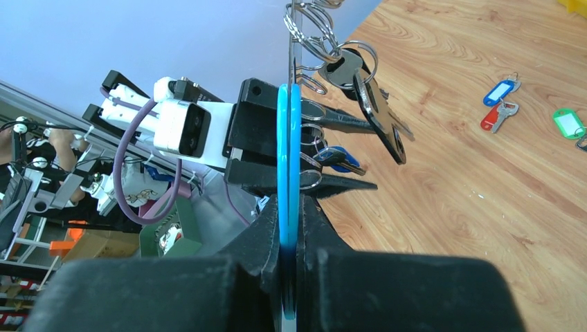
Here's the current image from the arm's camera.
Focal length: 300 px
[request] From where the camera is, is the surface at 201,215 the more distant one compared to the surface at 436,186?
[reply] yes
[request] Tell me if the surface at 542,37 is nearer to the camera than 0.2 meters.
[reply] no
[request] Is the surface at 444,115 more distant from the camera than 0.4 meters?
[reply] yes
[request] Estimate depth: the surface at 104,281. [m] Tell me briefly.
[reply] Depth: 0.032 meters.
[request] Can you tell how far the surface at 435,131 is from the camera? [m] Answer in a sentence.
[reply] It's about 0.503 meters away.
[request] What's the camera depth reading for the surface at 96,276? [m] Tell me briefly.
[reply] Somewhere near 0.033 meters.
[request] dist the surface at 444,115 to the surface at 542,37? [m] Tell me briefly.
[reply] Just about 0.176 meters.
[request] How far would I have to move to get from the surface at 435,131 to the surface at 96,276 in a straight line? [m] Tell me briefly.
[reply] 0.545 meters or so.
